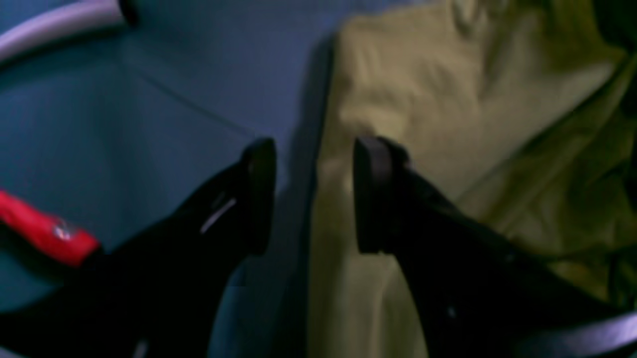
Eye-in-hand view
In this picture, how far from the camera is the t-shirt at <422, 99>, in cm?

20.9 centimetres

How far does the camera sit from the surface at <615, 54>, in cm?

21.3 centimetres

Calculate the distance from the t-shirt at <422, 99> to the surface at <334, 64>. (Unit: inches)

2.9 inches

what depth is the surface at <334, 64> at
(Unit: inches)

7.9 inches

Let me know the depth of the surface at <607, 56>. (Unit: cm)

21.4 centimetres

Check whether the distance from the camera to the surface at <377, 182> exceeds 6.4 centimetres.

yes

